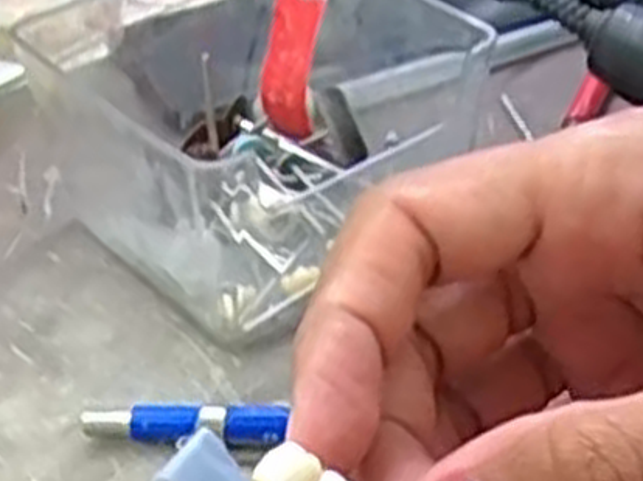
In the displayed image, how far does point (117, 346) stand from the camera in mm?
309

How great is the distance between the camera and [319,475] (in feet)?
0.534

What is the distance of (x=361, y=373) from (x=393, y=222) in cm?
2.5

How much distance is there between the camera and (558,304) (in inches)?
7.87

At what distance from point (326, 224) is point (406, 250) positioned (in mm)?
145

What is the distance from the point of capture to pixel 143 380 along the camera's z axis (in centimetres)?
29.8

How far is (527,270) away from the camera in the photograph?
0.647ft

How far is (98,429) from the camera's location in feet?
0.909

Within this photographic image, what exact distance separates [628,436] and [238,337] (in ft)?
0.510

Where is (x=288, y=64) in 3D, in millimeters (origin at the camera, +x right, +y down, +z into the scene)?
(-10, -51, 349)

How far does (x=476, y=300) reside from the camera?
200 mm

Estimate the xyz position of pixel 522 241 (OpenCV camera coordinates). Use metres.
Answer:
(0.032, 0.000, 0.186)

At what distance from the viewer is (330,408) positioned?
0.551 feet

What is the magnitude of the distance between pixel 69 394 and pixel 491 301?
5.24 inches

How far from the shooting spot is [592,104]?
1.200 feet

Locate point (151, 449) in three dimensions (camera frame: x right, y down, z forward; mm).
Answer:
(-39, 48, 278)

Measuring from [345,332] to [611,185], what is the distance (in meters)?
0.047

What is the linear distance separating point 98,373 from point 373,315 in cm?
14.1
